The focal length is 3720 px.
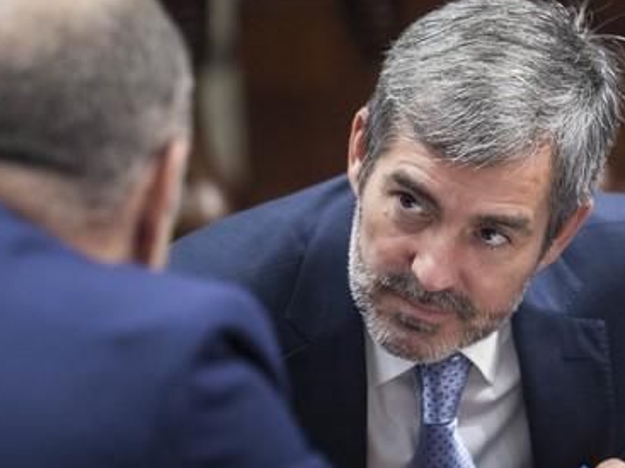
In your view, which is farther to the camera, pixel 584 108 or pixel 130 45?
pixel 584 108

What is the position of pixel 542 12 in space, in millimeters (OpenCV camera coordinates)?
(294, -283, 4765)

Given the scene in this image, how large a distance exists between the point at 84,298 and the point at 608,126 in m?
2.29

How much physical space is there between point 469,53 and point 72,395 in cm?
204

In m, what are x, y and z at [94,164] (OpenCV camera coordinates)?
(-0.17, -0.05, 2.85)

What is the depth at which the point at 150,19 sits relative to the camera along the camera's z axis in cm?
291

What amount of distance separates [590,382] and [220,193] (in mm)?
2309

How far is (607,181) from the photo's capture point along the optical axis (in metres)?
6.99

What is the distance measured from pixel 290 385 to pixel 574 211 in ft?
1.44

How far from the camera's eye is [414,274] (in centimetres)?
457

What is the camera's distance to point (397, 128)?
15.2ft

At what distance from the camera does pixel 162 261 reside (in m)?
3.17

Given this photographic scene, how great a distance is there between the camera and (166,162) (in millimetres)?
2978

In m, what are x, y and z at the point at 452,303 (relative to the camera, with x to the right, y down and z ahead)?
(0.17, 0.09, 4.62)

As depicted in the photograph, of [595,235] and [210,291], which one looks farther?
[595,235]

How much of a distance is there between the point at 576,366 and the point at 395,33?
2247 millimetres

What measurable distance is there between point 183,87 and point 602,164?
6.52 ft

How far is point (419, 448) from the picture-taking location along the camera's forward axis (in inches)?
191

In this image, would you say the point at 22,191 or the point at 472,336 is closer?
the point at 22,191

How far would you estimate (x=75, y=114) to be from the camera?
281 centimetres

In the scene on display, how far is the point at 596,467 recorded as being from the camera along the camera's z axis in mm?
4736
